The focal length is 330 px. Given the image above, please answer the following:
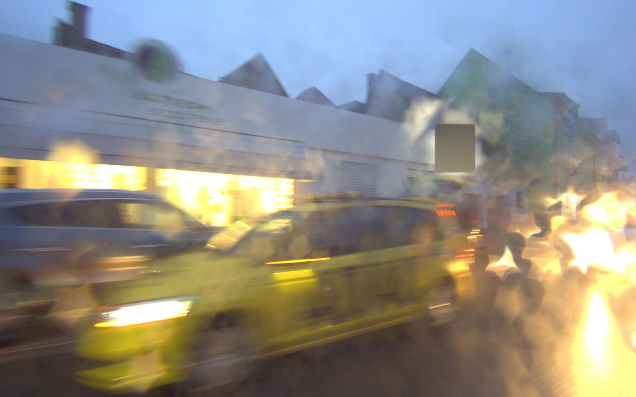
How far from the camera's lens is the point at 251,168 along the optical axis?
873 cm

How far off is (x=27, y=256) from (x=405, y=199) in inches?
175

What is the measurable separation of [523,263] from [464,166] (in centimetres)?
828

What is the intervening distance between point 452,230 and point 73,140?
743cm

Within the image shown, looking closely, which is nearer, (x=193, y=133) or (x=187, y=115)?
(x=193, y=133)

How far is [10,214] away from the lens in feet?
13.5

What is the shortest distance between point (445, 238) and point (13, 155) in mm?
7831

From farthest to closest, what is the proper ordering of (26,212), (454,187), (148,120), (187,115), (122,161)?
(187,115), (148,120), (122,161), (454,187), (26,212)

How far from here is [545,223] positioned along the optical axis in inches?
865

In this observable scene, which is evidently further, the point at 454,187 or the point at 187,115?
the point at 187,115

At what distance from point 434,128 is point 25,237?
45.4ft

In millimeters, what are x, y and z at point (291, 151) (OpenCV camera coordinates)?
(-859, -1411, 9619)

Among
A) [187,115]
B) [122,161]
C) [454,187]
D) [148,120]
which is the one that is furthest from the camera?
[187,115]

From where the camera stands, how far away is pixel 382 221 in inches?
154

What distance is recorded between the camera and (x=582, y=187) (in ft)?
80.0

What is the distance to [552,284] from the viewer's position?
71.1ft

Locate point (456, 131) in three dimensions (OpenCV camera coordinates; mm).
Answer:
(5717, -2812, 13724)

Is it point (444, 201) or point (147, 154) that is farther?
point (147, 154)

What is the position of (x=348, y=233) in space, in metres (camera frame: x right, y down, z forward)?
(0.32, 0.35, 3.66)

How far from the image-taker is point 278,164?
9.20 m

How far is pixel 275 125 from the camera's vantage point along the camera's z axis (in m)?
10.2

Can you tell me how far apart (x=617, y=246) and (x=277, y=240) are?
8.53 metres

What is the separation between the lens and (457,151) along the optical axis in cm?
1365
